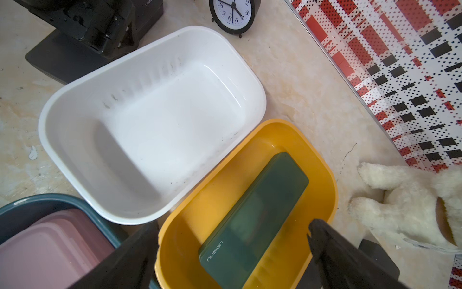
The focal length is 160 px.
1. Which is the closer of the plush dog @ (419, 212) and the yellow bin @ (190, 225) to the gripper's fingertips?
yellow bin
2. Where is the plush dog @ (419, 212) relative to the green case @ (231, 251) in the image, left or right?
right
3. Is advancing the gripper 10 cm too little to take its fingertips up to the green case @ (231, 251)?
no
